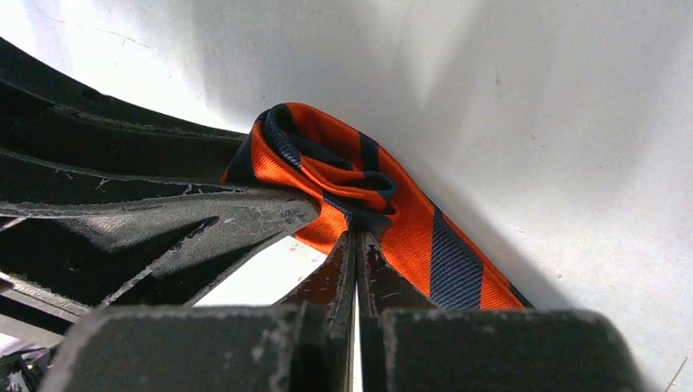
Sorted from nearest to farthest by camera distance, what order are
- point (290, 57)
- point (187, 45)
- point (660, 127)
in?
1. point (660, 127)
2. point (290, 57)
3. point (187, 45)

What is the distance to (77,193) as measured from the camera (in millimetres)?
111

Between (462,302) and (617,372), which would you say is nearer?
(617,372)

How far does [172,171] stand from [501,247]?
0.126m

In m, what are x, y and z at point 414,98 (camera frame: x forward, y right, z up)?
(0.135, 0.024, 0.034)

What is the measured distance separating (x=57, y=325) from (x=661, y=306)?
0.191 metres

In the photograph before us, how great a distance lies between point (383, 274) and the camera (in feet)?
0.323

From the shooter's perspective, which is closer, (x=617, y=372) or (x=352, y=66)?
(x=617, y=372)

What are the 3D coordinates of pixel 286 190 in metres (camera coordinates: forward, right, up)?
(0.133, -0.020, 0.002)

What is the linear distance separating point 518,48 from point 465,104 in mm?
23

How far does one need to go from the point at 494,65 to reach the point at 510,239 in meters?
0.058

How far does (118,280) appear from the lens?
13.3cm

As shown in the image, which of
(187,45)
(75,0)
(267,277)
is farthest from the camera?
(75,0)

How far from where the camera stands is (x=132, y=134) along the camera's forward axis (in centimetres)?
13.9

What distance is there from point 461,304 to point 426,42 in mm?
91

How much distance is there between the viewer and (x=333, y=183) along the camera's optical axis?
12.9 cm

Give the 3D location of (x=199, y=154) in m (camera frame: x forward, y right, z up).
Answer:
(0.149, -0.056, 0.016)

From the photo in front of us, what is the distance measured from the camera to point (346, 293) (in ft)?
0.284

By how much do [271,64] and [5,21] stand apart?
1.039ft

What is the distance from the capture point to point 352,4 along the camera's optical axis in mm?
137

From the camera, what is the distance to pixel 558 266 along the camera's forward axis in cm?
12.5

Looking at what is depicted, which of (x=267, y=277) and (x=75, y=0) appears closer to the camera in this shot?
(x=267, y=277)

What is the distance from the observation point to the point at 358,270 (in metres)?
0.103
